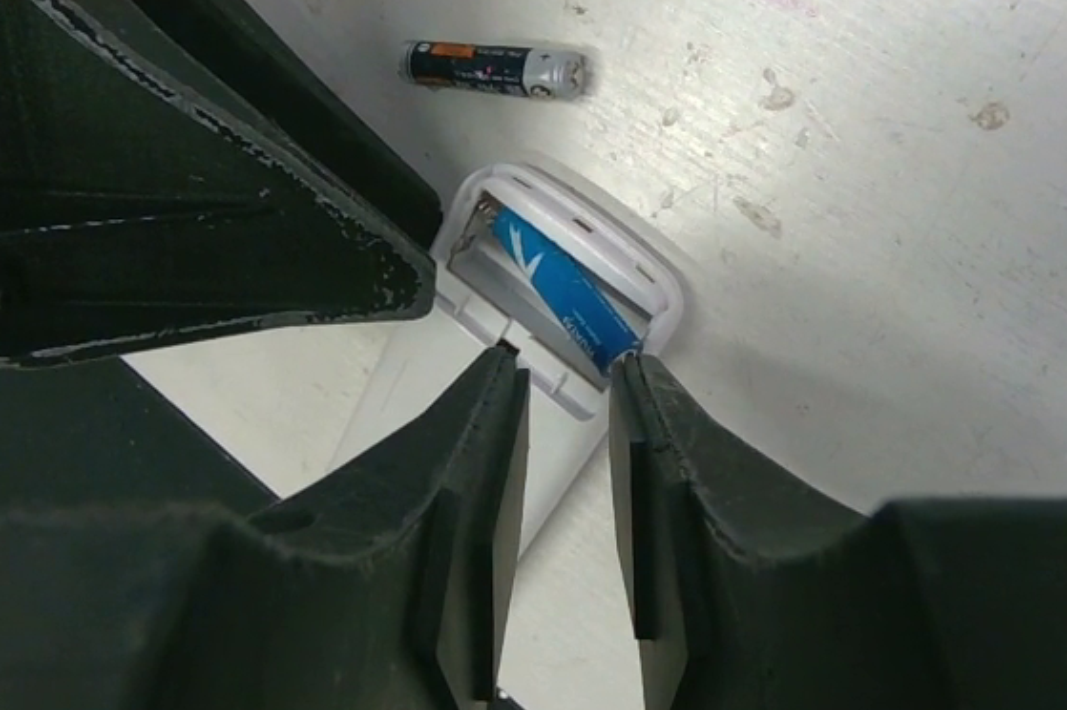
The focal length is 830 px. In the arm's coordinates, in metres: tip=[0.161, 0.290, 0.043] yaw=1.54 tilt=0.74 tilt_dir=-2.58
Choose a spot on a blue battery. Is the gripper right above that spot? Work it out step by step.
Blue battery: pixel (592, 321)
Going straight down, the gripper lands at: (616, 328)
Offset right in the image: about -0.005 m
Offset up in the image: about 0.001 m
Image right, in the arm's axes = (cos(yaw), sin(yaw)) = (cos(1.54), sin(1.54)) = (0.031, 1.000)
Image up, in the arm's axes = (-sin(yaw), cos(yaw)) = (-1.000, 0.031)
Move = offset right * image right + offset up * image up = -0.005 * (0.031, 1.000) + 0.001 * (-1.000, 0.031) = (-0.001, -0.005) m
New position = tip + move = (0.161, 0.290) + (-0.001, -0.005) = (0.160, 0.285) m
Distance to move = sqrt((-0.001)^2 + (-0.005)^2) = 0.005 m
Lined up (within 0.02 m)? 0.005 < 0.02, so yes
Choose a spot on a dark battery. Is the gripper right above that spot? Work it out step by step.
Dark battery: pixel (497, 69)
Going straight down, the gripper lands at: (616, 328)
Offset right in the image: about -0.030 m
Offset up in the image: about 0.050 m
Image right, in the arm's axes = (cos(yaw), sin(yaw)) = (cos(1.54), sin(1.54)) = (0.031, 1.000)
Image up, in the arm's axes = (-sin(yaw), cos(yaw)) = (-1.000, 0.031)
Move = offset right * image right + offset up * image up = -0.030 * (0.031, 1.000) + 0.050 * (-1.000, 0.031) = (-0.051, -0.028) m
New position = tip + move = (0.161, 0.290) + (-0.051, -0.028) = (0.110, 0.262) m
Distance to move = sqrt((-0.051)^2 + (-0.028)^2) = 0.058 m
Lined up (within 0.02 m)? 0.058 >= 0.02, so no
